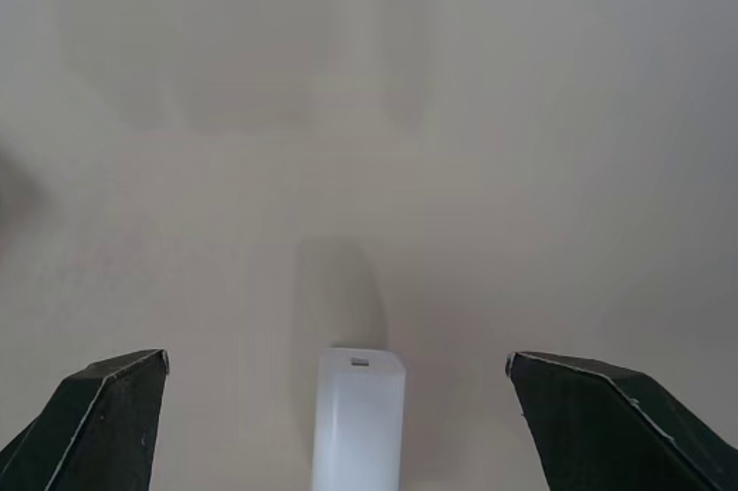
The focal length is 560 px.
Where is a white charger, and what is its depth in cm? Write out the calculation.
Location: (362, 382)
Endpoints: (314, 460), (399, 465)
Size in pixels = √((399 - 314)² + (465 - 460)²) = 85 px
Physical size ≈ 2.3 cm
Depth = focal length × physical size / size in pixels = 560 × 2.3 / 85 = 15.2 cm
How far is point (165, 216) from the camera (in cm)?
17.2
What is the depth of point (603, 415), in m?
0.076
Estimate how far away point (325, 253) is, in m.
0.174
